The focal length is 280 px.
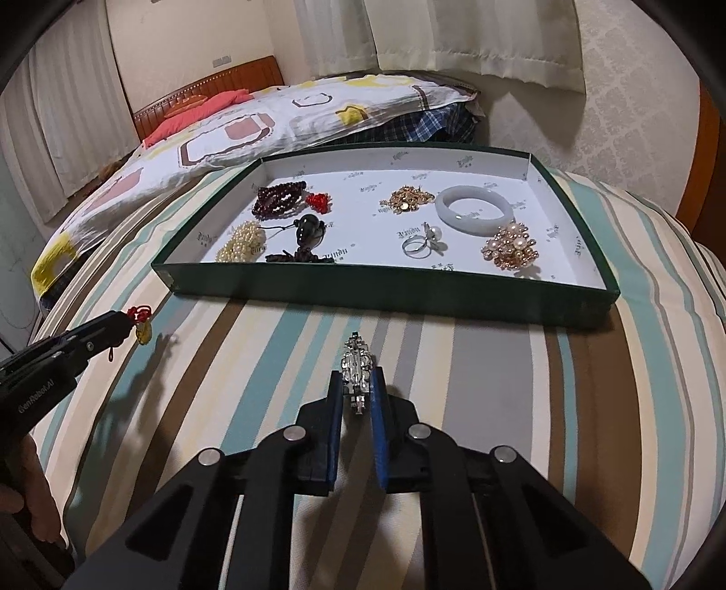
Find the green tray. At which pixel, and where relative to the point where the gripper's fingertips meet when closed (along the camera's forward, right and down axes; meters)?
(386,293), offset (0.018, 0.016, -0.046)

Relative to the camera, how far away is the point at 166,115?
1.36 m

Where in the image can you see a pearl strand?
(241,243)

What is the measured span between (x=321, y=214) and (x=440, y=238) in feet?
0.36

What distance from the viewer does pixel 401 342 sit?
14.8 centimetres

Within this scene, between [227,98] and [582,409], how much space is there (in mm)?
2348

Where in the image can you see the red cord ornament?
(139, 314)

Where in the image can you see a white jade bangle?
(474,211)

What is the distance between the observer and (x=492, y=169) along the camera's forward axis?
0.823ft

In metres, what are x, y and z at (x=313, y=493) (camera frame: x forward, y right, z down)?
(0.062, -0.011, 0.049)

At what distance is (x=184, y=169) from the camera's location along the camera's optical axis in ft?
1.60

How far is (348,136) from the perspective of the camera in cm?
62.4

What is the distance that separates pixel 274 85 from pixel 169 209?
2.43 meters

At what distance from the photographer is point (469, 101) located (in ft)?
2.12

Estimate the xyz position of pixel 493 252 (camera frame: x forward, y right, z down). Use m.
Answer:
(0.171, 0.095, -0.040)

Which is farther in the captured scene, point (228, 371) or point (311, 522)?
point (228, 371)

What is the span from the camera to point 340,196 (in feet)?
0.86

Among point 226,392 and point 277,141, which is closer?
point 226,392

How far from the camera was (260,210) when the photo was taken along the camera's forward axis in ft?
0.83

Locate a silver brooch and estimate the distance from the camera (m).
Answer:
(357, 368), 0.132 m

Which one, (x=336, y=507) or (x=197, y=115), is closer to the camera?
(x=336, y=507)

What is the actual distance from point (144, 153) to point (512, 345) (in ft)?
6.79

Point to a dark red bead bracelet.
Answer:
[279,204]
